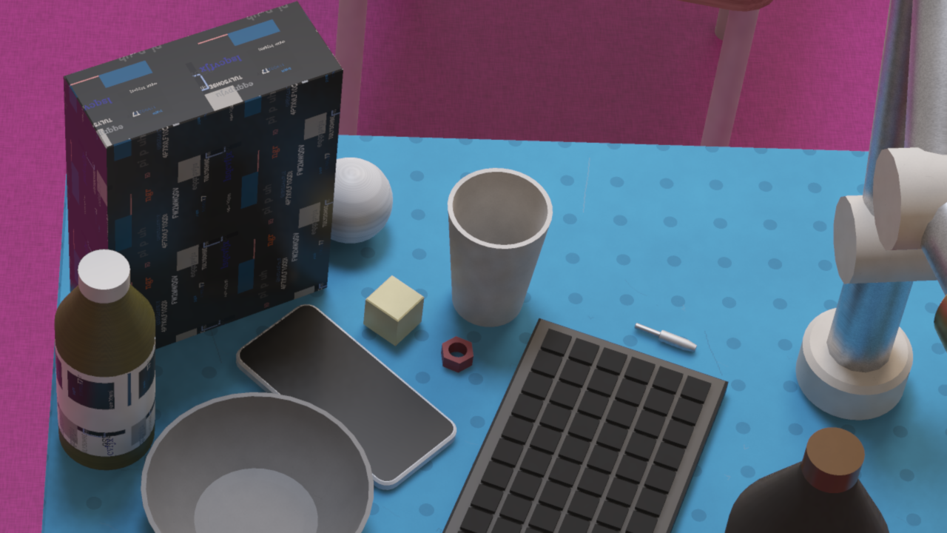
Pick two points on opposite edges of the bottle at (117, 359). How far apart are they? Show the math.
True span ≈ 5.9 cm
Edge pixels: (55, 359), (154, 359)
Apparent span = 154 − 55 = 99 px
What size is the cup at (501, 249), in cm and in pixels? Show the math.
True span ≈ 10.5 cm
Edge pixels: (498, 168), (505, 323)
Apparent span = √((505 − 498)² + (323 − 168)²) = 155 px
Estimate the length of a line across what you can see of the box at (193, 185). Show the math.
True span ≈ 18.0 cm
Edge pixels: (68, 226), (337, 139)
Apparent span = √((337 − 68)² + (226 − 139)²) = 283 px
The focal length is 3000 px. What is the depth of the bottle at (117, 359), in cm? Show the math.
Distance from the camera = focal length × true span ÷ apparent span = 3000 × 5.9 ÷ 99 = 178.8 cm
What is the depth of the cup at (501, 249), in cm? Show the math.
Distance from the camera = focal length × true span ÷ apparent span = 3000 × 10.5 ÷ 155 = 203.2 cm
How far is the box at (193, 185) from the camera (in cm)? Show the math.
Distance from the camera = focal length × true span ÷ apparent span = 3000 × 18.0 ÷ 283 = 190.8 cm
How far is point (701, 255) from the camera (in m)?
2.015
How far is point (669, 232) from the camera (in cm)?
202.5
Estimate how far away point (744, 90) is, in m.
3.401
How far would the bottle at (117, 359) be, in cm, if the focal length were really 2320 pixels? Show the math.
Distance from the camera = focal length × true span ÷ apparent span = 2320 × 5.9 ÷ 99 = 138.3 cm
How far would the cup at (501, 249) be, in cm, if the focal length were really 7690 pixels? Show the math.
Distance from the camera = focal length × true span ÷ apparent span = 7690 × 10.5 ÷ 155 = 520.9 cm
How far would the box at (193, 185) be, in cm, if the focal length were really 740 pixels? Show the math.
Distance from the camera = focal length × true span ÷ apparent span = 740 × 18.0 ÷ 283 = 47.1 cm
